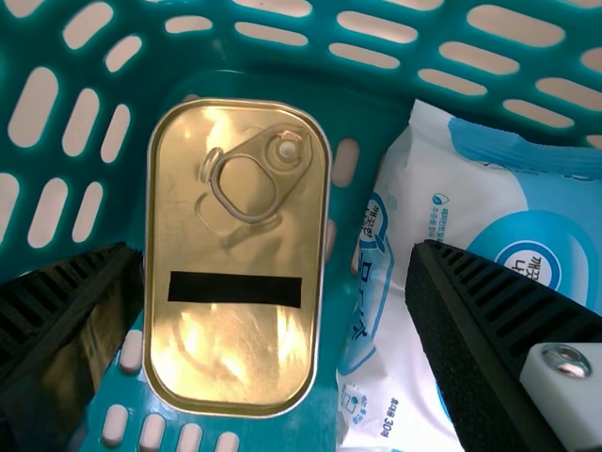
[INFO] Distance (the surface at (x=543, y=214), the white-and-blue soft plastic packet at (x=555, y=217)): 0.4 cm
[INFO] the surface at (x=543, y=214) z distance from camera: 11.4 cm
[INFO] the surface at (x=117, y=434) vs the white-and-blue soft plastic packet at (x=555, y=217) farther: The surface at (x=117, y=434)
